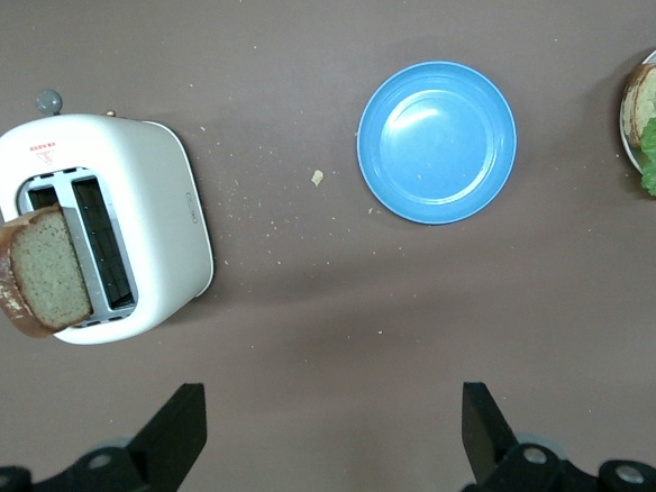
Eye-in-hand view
- With respect to the picture, does the brown crust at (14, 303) head down or up to reach the toaster?
- up
- Relative to the toaster, is the brown crust on the left or the right in the image?
- left
- Is the slice over to the left of my hand? Reply YES or NO.
- YES
- The slice: which way does the blue plate at (438, 131) have to move to get there, right or left?
- left
- Destination is the brown crust. Moving the blue plate at (438, 131) there: closer to the camera or farther from the camera?
- closer
- In image coordinates, must the blue plate at (438, 131) move up or down to reach the slice?
- down
- Tell me whether the blue plate at (438, 131) has to head closer to the camera or farther from the camera to reach the slice.
- closer
